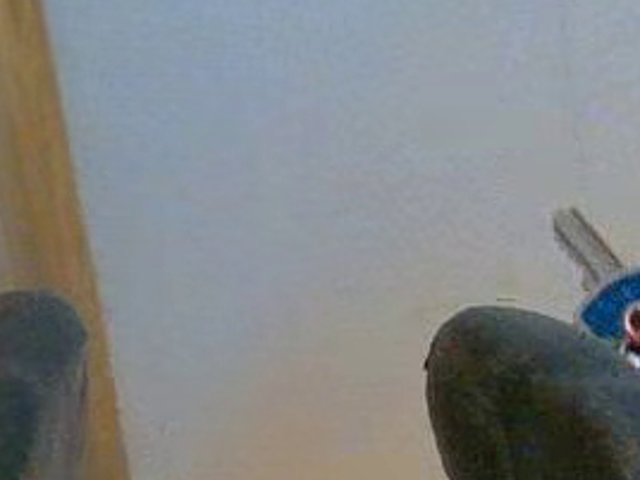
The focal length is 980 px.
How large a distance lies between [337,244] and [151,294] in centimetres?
9.3

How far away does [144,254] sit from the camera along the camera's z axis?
45.4 centimetres

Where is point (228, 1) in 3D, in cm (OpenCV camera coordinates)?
(-3.8, -9.7, 39.5)

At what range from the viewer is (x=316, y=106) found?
420 mm

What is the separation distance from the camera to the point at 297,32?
1.322ft

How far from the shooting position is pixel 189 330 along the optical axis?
478 millimetres

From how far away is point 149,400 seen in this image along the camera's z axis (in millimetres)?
499

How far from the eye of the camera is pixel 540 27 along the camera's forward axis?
15.97 inches

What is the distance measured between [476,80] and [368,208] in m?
0.074

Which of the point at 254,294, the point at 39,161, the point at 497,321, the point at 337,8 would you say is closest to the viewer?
the point at 497,321

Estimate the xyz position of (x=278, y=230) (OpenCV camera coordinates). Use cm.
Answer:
(-2.0, -0.4, 45.0)

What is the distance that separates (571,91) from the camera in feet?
1.379

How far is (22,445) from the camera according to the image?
0.069 meters

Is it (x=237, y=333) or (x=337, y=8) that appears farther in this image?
(x=237, y=333)

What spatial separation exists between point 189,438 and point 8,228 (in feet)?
0.715

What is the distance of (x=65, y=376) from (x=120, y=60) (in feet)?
1.102

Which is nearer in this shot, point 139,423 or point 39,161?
point 139,423
